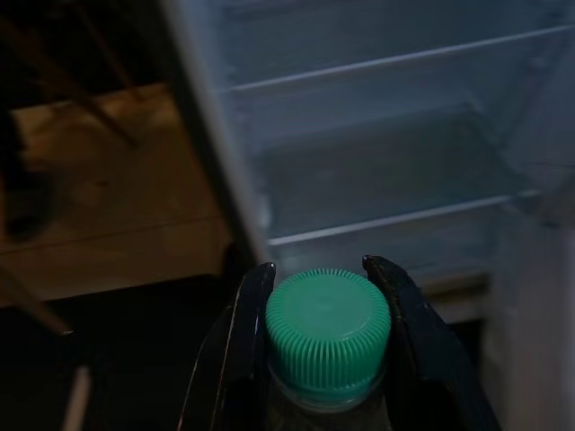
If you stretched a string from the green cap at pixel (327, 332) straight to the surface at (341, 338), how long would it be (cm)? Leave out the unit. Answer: 0.3
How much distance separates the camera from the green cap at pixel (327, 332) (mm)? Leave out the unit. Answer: 73
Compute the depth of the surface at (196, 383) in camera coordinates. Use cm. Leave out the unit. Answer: 6.6
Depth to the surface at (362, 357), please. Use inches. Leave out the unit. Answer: 2.8
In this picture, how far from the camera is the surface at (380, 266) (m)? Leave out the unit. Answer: 0.093
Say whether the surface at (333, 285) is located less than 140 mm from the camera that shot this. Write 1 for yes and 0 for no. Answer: 1
